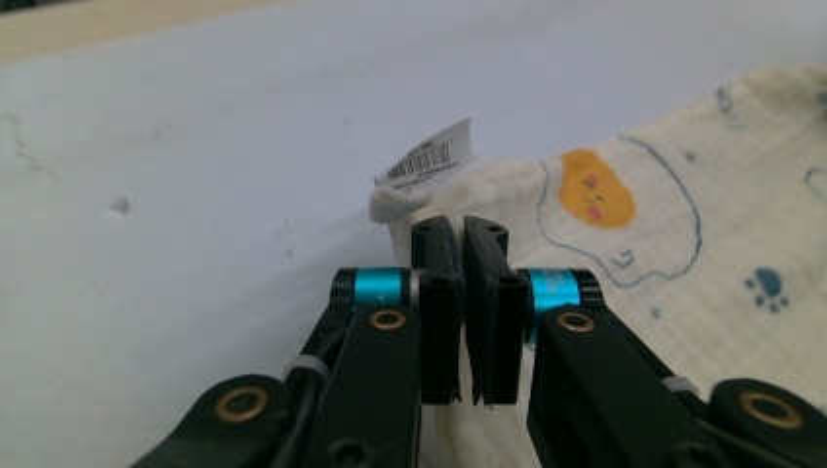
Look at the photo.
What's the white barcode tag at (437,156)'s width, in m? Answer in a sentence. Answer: To grasp the white barcode tag at (437,156), the gripper must open about 0.012 metres.
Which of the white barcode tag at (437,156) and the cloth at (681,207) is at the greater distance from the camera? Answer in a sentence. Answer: Comparing how far the white barcode tag at (437,156) and the cloth at (681,207) are from the camera, the farther is the cloth.
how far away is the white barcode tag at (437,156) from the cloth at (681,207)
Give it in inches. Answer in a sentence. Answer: Taking depth into account, the cloth at (681,207) and the white barcode tag at (437,156) are 3.9 inches apart.
